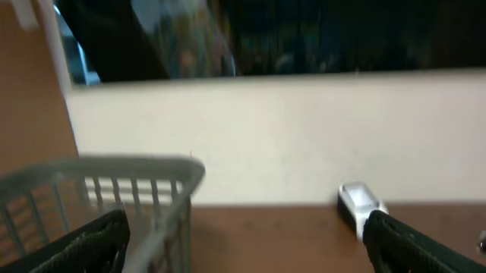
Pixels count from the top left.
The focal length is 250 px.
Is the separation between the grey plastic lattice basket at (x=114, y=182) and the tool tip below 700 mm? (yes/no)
yes
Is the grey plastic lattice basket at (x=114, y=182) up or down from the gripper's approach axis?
down
